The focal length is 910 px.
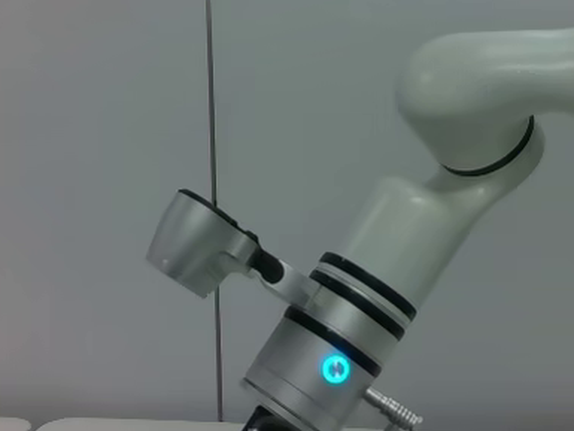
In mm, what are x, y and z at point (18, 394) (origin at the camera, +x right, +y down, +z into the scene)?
(-250, 167, 851)

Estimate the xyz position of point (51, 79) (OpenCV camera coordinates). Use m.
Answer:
(-0.208, -0.120, 0.792)

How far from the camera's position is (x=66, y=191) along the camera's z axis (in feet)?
2.66

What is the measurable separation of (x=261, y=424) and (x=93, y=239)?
0.37 m

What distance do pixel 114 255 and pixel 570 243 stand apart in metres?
0.39

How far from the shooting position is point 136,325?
2.705 ft

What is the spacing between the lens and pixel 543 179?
75.0 cm

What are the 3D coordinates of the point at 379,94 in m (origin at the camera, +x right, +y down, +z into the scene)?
(0.077, -0.101, 0.755)

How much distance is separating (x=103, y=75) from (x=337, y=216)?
0.24 m

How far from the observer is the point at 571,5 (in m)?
0.72

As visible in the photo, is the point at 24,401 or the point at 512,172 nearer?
the point at 512,172

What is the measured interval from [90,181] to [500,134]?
1.414 feet

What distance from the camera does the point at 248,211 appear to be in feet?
2.60

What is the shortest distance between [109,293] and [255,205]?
6.25 inches

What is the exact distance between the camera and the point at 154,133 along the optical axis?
31.06 inches

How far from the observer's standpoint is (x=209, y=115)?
0.78m

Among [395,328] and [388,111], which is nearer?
[395,328]

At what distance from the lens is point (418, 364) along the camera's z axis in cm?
79.5

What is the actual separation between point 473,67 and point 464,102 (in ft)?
0.06

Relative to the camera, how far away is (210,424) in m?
0.81
